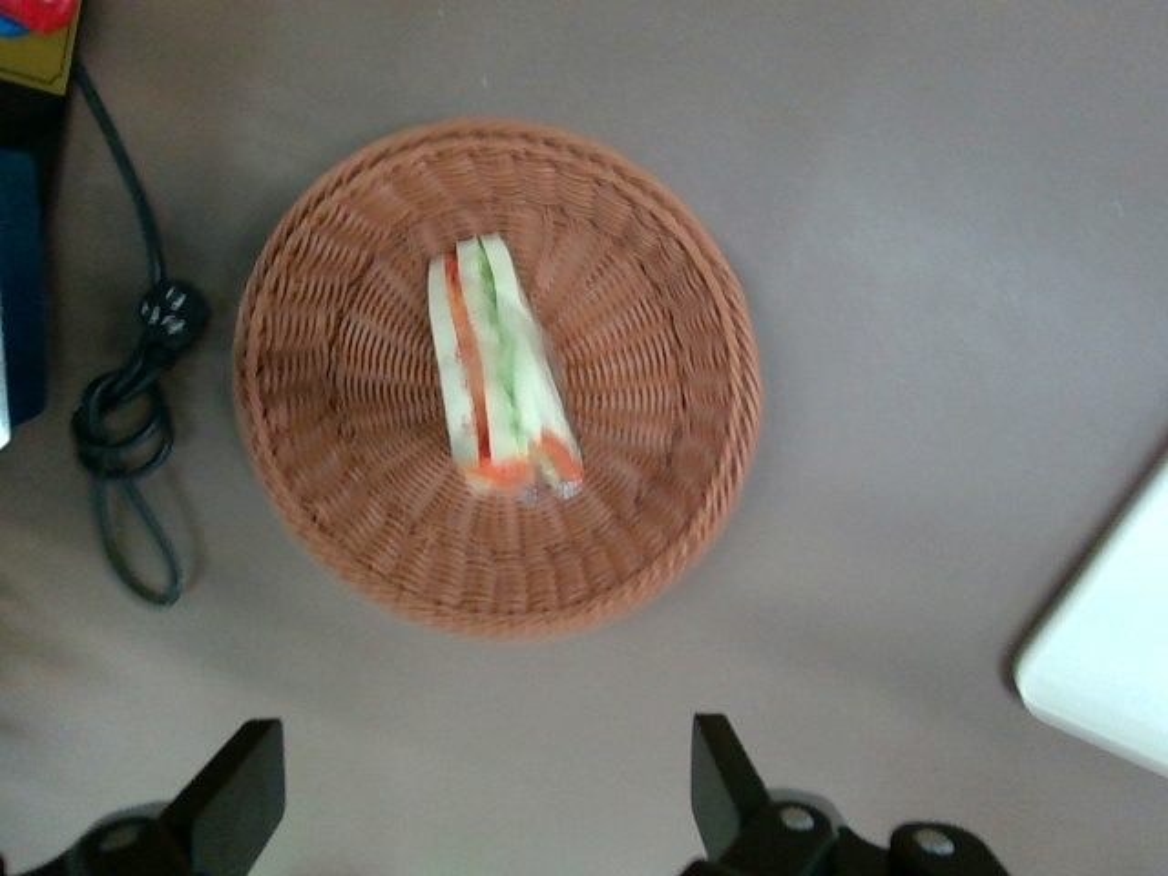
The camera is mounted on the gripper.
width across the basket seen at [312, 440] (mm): 291
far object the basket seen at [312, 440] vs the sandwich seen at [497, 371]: basket
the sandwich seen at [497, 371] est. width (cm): 5
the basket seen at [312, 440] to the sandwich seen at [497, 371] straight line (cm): 15
